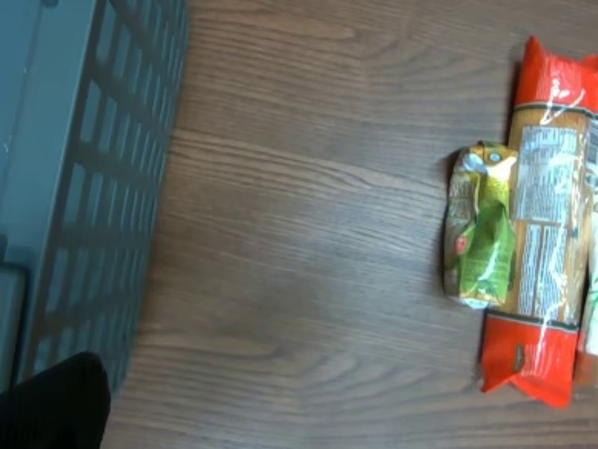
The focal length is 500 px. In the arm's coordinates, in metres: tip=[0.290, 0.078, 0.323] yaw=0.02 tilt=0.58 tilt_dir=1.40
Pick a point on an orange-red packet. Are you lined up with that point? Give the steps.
Orange-red packet: pixel (555, 126)
Going straight down, the gripper lands at: (311, 286)
Offset right in the image ~ 0.200 m
Offset up in the image ~ 0.136 m
Image right, in the arm's axes = (cos(yaw), sin(yaw)) = (cos(0.02), sin(0.02)) = (1.000, 0.020)
Image up, in the arm's axes = (-sin(yaw), cos(yaw)) = (-0.020, 1.000)
Move = offset right * image right + offset up * image up = 0.200 * (1.000, 0.020) + 0.136 * (-0.020, 1.000) = (0.197, 0.140) m
Target = tip + move = (0.290, 0.078) + (0.197, 0.140) = (0.487, 0.218) m
Distance to move = sqrt(0.197**2 + 0.140**2) = 0.242 m
Lined up (within 0.02 m)? 0.242 >= 0.02, so no
